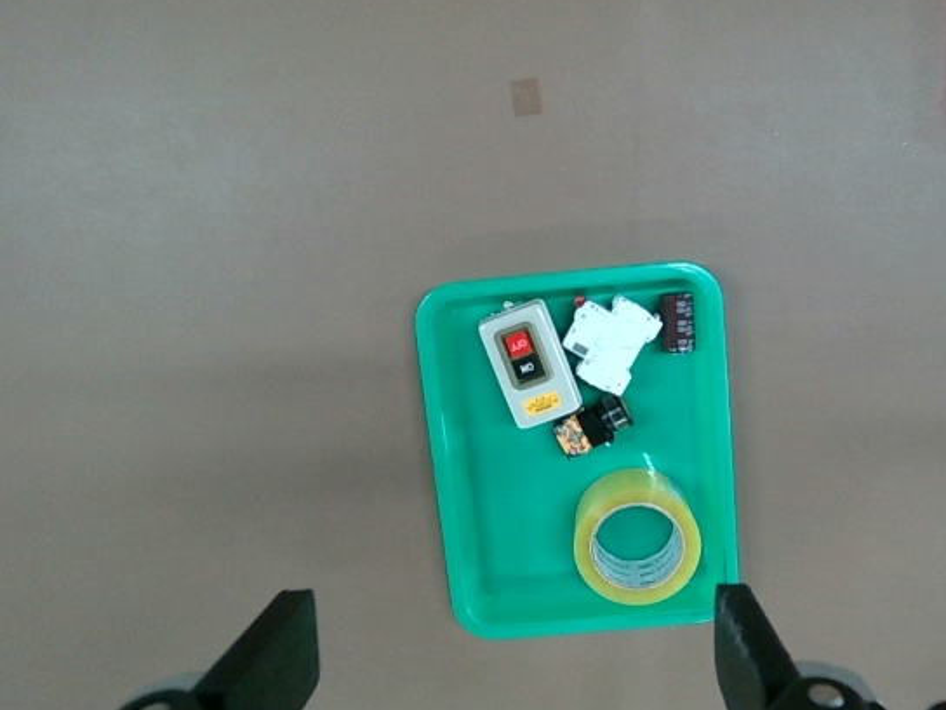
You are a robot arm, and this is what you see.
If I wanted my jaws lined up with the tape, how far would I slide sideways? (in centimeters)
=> Right by 7.3 centimetres
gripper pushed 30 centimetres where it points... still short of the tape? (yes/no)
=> Yes
